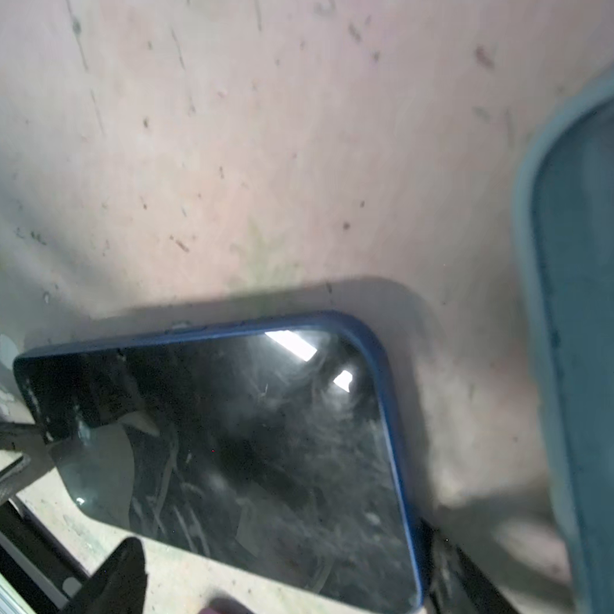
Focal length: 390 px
Question: Move the end effector until it points at the phone — how far in each direction, sideways and vertical? Roughly is fine.
Answer: 1 cm to the left; 2 cm up.

Question: gripper pushed 4 cm where it points... still short of the phone? True or false?
Answer: False.

